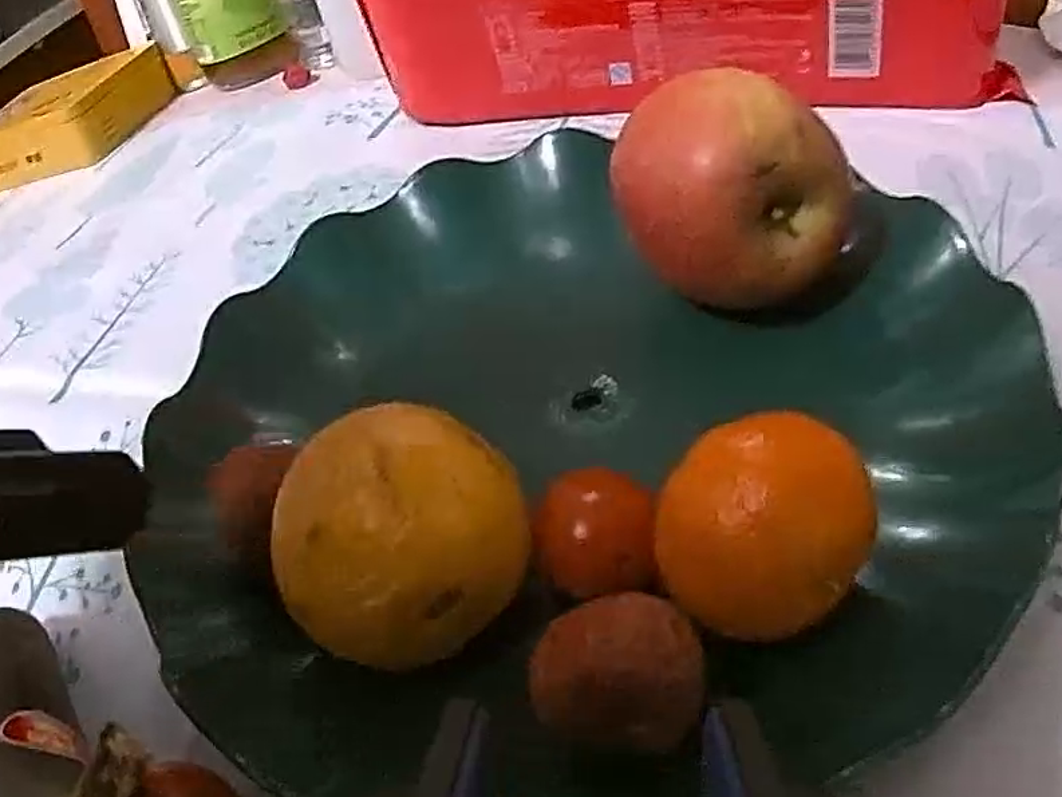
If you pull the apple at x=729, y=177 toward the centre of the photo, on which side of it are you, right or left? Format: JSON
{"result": "left"}

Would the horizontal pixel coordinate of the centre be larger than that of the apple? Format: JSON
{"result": "no"}

